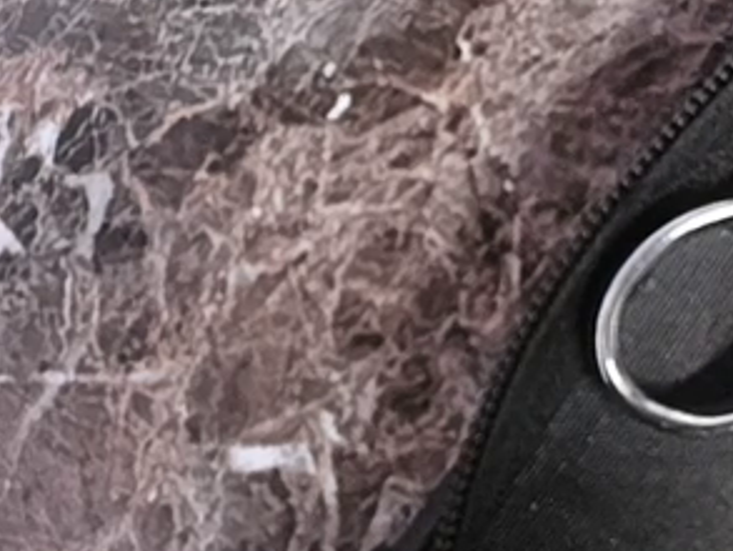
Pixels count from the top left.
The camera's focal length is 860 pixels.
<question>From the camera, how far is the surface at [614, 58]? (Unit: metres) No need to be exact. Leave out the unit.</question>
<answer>0.10</answer>
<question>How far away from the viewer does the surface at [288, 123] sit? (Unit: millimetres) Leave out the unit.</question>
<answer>108</answer>
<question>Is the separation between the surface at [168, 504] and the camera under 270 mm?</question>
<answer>yes</answer>
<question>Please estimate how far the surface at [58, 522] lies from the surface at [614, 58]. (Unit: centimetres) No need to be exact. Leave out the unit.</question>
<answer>10</answer>
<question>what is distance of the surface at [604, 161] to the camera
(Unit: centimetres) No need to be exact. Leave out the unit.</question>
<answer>10</answer>
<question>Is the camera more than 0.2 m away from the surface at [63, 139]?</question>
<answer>no</answer>
